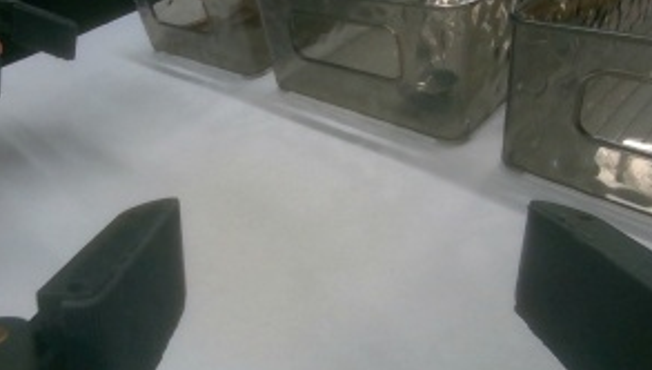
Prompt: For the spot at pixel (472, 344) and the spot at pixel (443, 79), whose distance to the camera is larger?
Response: the spot at pixel (443, 79)

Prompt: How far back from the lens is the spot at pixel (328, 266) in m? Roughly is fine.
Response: 0.22 m

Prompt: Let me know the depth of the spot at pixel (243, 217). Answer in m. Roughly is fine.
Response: 0.25 m

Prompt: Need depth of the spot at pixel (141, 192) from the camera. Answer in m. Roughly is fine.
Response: 0.28 m

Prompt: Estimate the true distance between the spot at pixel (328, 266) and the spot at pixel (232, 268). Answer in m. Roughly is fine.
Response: 0.04 m

